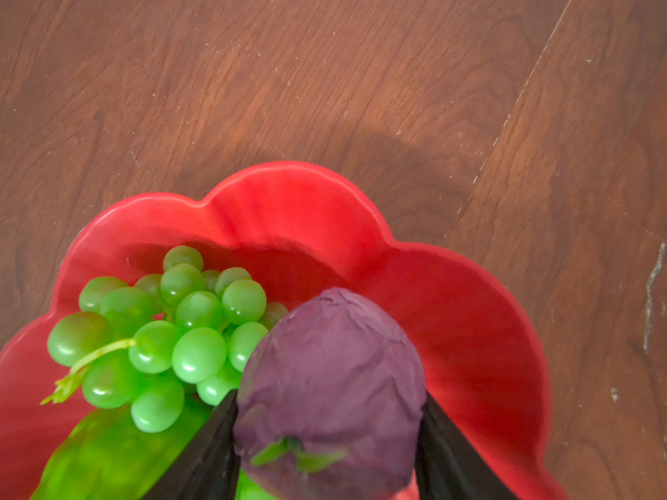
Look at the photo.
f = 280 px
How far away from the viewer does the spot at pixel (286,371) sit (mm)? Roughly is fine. 75
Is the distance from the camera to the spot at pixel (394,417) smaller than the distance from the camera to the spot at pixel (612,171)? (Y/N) Y
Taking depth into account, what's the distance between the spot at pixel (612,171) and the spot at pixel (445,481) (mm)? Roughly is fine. 177
